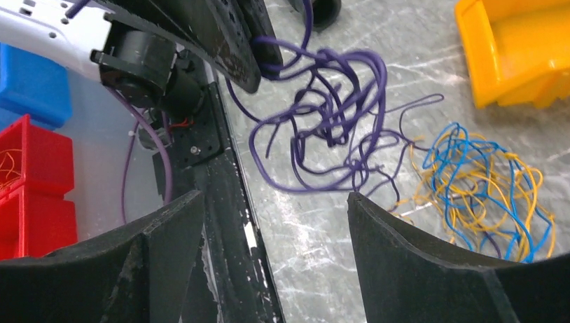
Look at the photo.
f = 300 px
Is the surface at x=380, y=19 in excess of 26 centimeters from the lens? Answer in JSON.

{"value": true}

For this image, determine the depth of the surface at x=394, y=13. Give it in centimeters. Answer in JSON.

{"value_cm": 37.3}

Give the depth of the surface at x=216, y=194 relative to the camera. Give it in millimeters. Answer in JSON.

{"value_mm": 393}

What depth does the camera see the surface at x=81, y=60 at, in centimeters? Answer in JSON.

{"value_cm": 30.4}

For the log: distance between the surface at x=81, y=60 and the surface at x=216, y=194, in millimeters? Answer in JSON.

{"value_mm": 206}

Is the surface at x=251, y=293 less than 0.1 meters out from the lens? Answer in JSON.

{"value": false}

